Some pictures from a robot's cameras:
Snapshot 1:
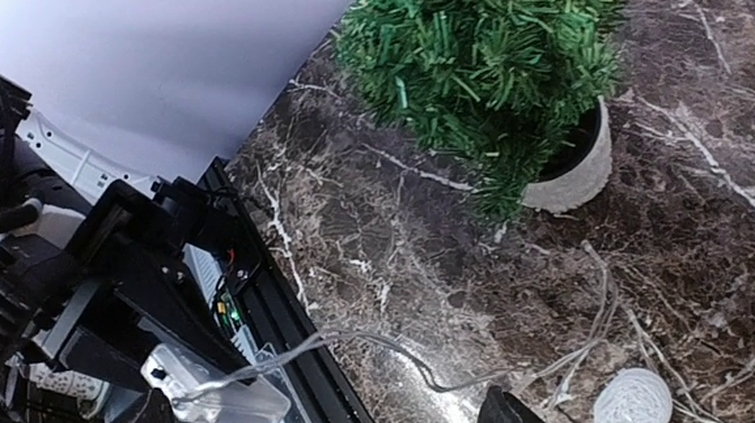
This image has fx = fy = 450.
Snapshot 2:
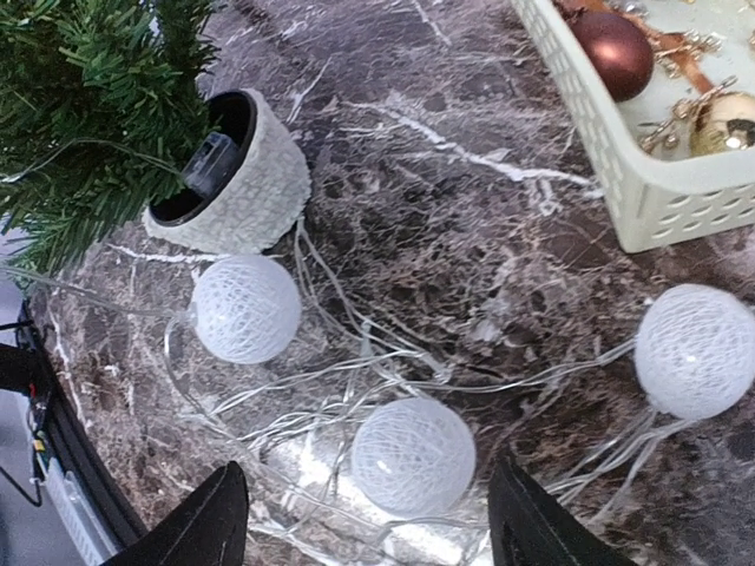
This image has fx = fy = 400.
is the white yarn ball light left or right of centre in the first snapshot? right
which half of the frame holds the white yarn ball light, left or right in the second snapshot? left
